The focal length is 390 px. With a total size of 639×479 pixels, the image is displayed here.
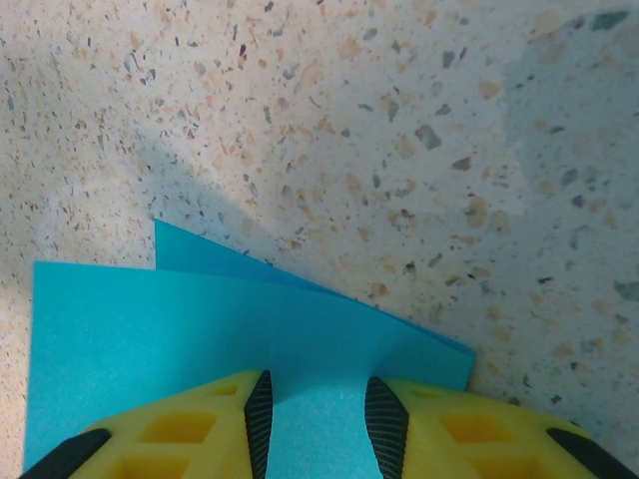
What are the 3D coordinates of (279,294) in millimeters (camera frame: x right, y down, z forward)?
(-10, 13, 96)

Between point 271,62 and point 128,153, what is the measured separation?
58 millimetres

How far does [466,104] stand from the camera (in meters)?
0.064

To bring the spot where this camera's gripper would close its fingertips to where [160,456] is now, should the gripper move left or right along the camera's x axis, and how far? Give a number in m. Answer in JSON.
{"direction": "left", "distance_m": 0.025}

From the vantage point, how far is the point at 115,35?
0.336ft

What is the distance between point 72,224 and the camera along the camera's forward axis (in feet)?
0.466

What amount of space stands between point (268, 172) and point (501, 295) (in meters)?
0.055

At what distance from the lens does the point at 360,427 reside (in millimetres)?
94

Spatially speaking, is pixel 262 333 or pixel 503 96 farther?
pixel 262 333

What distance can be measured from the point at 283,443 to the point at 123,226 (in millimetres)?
83

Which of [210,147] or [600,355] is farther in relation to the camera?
[210,147]

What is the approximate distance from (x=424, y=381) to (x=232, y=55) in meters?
0.082

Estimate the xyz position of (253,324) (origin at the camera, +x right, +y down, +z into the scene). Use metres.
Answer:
(-0.018, 0.021, 0.103)

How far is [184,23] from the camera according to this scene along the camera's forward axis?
9.0cm

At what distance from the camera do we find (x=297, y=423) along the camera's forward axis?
104mm

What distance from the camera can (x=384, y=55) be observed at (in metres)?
0.069

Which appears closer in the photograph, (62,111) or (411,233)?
(411,233)

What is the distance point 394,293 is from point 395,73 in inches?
1.67

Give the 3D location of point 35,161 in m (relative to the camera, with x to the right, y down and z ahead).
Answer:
(-0.106, -0.031, 0.143)

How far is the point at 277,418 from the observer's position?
0.108 meters

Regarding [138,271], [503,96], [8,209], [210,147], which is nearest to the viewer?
[503,96]

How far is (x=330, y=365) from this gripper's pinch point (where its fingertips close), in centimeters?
0.5

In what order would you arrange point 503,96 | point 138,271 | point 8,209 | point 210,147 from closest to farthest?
point 503,96 → point 210,147 → point 138,271 → point 8,209

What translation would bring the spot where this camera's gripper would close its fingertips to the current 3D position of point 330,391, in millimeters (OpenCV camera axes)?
(1, 2, 3)

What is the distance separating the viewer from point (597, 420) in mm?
67

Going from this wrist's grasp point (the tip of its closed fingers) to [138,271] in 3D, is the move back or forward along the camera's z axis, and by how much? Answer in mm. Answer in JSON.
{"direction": "forward", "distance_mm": 32}
